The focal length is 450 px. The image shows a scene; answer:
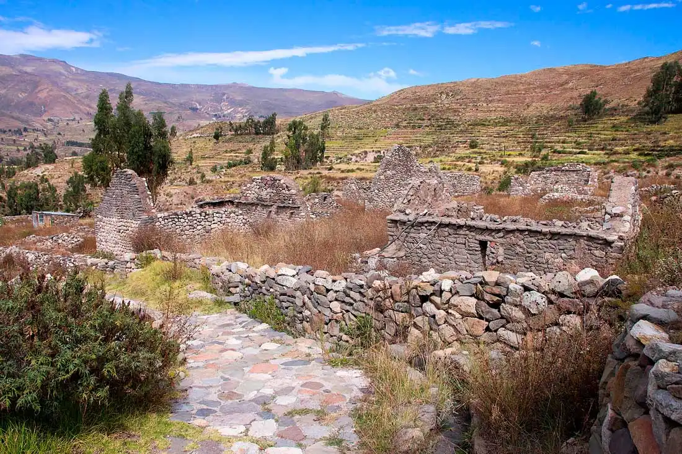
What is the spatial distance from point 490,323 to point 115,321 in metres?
3.33

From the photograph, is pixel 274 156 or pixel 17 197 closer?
pixel 17 197

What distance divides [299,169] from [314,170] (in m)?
2.64

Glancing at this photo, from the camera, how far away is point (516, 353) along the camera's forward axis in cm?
375

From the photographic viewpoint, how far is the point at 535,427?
2842mm

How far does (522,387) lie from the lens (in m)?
2.99

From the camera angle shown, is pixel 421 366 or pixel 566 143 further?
pixel 566 143

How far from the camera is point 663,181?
22812 millimetres

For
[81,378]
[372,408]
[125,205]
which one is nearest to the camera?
[81,378]

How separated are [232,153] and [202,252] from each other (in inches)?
2739

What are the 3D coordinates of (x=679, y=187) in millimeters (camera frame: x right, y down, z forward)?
(13929, -1609, 18531)

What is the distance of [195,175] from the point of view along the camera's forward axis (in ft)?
158

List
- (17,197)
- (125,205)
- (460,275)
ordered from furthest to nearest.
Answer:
(17,197) → (125,205) → (460,275)

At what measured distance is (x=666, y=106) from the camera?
64188 millimetres

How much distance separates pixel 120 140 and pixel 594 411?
34030mm

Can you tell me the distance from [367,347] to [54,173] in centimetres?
7266

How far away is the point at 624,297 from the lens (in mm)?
3553

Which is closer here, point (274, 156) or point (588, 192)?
point (588, 192)

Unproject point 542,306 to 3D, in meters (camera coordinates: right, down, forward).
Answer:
(1.81, 0.72, 4.03)

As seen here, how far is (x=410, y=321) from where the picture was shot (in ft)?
16.6

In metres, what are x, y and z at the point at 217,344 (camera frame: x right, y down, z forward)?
(-1.58, 1.50, 5.76)

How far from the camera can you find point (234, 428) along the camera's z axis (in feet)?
11.5

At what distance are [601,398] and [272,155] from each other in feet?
205
